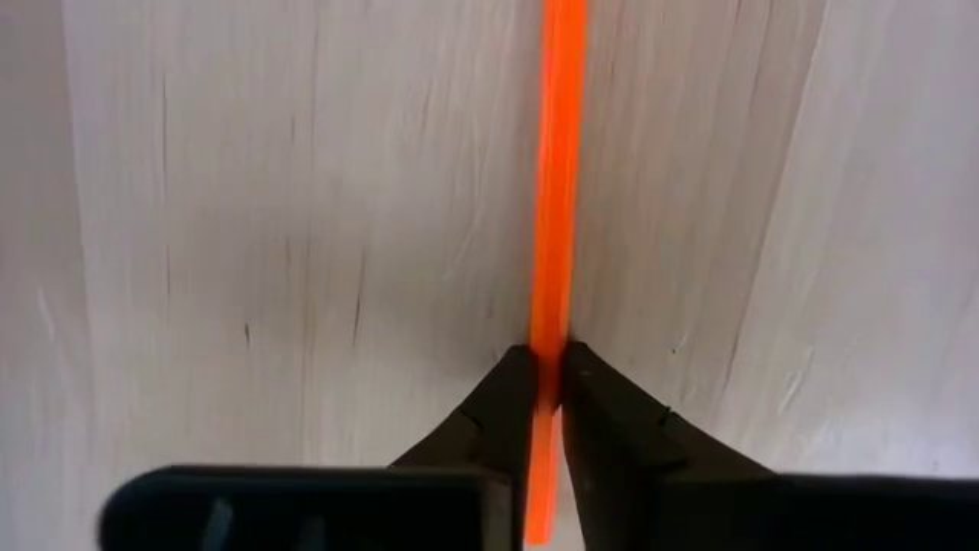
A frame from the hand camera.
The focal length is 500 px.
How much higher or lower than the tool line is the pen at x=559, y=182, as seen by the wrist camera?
41 mm up.

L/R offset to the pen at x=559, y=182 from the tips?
2 mm to the right.

